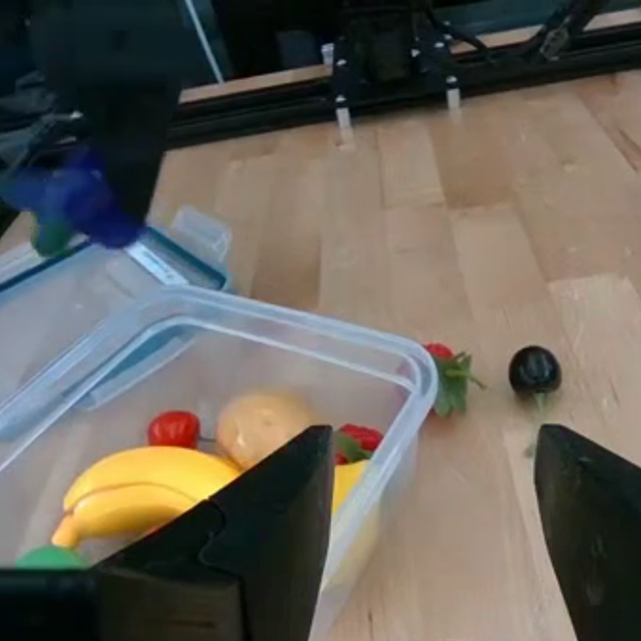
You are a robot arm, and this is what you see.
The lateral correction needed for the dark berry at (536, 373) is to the right.
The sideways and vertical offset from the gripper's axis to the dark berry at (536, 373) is 6.2 cm to the right and 5.7 cm down.
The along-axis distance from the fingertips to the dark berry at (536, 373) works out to 17.6 cm.
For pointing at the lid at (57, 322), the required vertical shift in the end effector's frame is down.
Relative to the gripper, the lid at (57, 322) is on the left.
